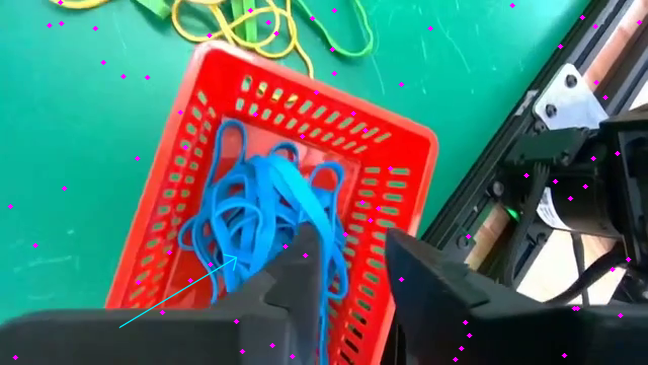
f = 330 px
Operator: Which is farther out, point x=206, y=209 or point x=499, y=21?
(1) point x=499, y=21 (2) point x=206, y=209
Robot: (1)
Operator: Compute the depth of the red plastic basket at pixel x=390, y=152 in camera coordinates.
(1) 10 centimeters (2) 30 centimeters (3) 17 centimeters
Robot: (3)
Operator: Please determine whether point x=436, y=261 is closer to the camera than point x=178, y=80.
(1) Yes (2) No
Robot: (1)
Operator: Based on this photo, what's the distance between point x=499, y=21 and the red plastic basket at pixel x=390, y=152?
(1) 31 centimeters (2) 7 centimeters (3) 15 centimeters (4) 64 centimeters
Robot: (3)
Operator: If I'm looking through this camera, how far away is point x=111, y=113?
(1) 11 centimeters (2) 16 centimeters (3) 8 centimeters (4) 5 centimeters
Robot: (2)
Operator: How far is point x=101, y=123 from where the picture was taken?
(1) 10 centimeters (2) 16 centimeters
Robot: (2)
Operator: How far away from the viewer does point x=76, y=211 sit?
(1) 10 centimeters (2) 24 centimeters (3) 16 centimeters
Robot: (3)
